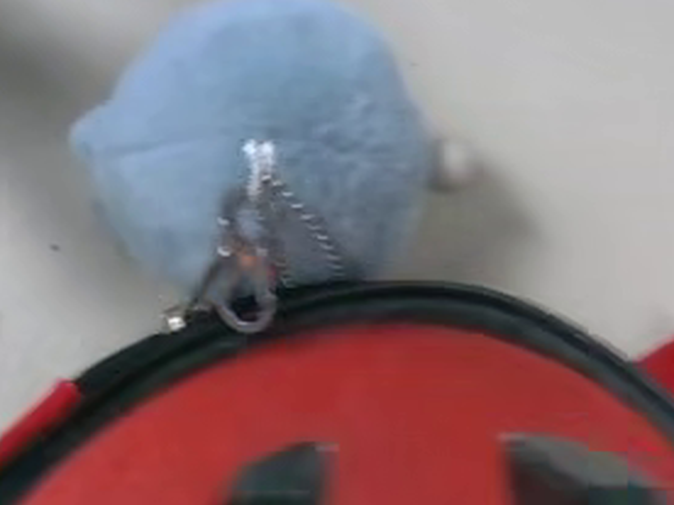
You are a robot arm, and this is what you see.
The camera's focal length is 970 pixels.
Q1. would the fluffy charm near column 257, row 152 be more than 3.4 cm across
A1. Yes

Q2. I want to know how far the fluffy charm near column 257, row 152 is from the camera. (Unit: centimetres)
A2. It's 21.1 cm away.

